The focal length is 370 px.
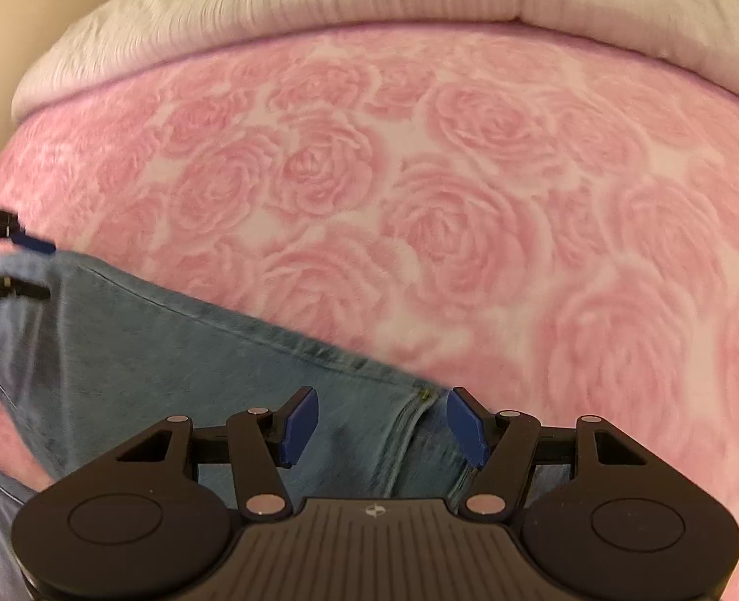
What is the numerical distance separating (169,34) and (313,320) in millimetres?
641

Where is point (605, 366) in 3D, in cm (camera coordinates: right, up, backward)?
(15.3, -4.2, -20.4)

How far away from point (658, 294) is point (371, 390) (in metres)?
0.22

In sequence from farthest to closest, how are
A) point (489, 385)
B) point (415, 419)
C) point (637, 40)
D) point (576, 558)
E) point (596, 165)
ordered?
point (637, 40) → point (596, 165) → point (489, 385) → point (415, 419) → point (576, 558)

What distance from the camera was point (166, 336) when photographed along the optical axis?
240 mm

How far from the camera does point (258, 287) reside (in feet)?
0.88

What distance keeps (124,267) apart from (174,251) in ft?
0.21

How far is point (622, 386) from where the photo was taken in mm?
196

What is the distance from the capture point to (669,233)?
0.23 meters

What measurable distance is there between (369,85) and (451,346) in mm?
299

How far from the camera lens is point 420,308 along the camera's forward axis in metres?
0.24

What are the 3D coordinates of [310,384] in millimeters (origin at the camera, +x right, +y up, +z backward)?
(-33, -47, -204)

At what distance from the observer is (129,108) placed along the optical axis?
1.494ft

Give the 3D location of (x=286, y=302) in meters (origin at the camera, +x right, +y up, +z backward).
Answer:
(-0.059, -0.002, -0.259)

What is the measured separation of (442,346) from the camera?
0.23 meters

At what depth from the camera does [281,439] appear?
9.1cm

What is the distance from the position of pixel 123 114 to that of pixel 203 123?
0.23 m

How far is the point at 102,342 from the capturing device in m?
0.24

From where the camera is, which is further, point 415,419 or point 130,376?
point 130,376

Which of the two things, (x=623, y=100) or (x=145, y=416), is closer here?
(x=145, y=416)

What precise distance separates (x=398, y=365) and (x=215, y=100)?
408 mm

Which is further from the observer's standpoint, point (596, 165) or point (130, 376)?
point (596, 165)

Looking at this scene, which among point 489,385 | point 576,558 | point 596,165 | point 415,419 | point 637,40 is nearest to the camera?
point 576,558
